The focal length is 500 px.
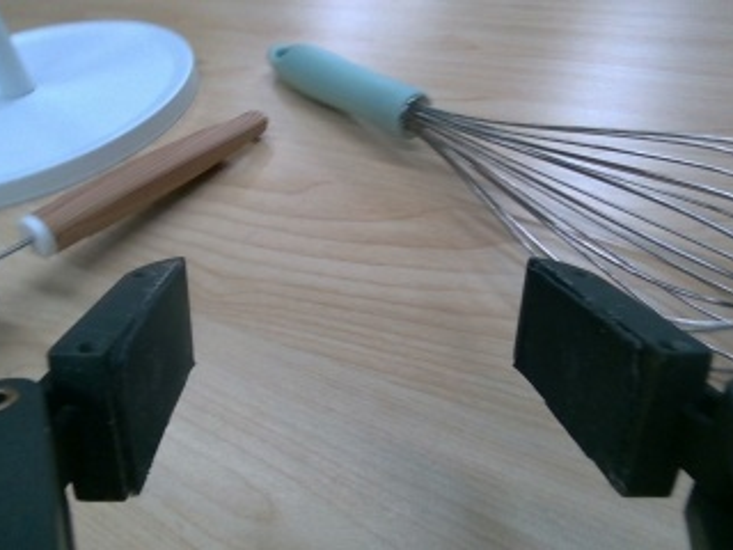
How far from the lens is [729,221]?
7.73 inches

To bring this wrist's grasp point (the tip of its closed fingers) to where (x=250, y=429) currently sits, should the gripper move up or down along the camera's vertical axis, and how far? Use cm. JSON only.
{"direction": "down", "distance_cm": 3.8}

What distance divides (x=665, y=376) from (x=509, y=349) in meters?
0.087

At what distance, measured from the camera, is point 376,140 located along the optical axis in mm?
241

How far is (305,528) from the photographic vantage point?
0.402 feet

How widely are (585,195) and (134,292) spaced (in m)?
0.182

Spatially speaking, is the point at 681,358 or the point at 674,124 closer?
the point at 681,358

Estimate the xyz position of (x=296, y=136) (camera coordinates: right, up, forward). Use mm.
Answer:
(-36, 70, 248)

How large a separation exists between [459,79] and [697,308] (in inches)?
6.83

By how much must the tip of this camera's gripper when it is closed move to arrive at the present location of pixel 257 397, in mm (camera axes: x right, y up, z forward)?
(-32, -30, 35)

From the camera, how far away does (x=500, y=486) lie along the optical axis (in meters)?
0.130

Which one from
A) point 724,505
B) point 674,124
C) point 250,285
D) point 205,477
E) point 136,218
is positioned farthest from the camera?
point 674,124

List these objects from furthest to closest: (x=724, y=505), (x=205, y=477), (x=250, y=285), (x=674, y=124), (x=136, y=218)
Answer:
(x=674, y=124), (x=136, y=218), (x=250, y=285), (x=205, y=477), (x=724, y=505)

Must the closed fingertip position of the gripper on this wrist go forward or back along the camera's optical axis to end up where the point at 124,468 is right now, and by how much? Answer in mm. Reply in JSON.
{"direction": "back", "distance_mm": 45}

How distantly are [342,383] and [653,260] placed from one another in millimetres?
119

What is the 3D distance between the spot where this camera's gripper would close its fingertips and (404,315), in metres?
0.057

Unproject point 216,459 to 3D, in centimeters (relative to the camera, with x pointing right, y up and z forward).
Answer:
(-4.2, -5.1, 13.5)

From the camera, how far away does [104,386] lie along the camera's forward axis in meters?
0.064

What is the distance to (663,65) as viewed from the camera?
0.282m

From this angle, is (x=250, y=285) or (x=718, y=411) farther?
(x=250, y=285)

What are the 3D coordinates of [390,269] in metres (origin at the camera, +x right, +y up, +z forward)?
(0.008, 0.002, 0.182)

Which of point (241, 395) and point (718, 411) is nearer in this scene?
point (718, 411)

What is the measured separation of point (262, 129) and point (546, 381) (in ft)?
0.625

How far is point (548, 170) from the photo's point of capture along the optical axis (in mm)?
220

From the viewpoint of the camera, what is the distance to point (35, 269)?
0.189 meters

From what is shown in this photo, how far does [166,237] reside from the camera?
199 millimetres

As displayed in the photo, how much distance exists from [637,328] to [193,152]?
7.33 inches
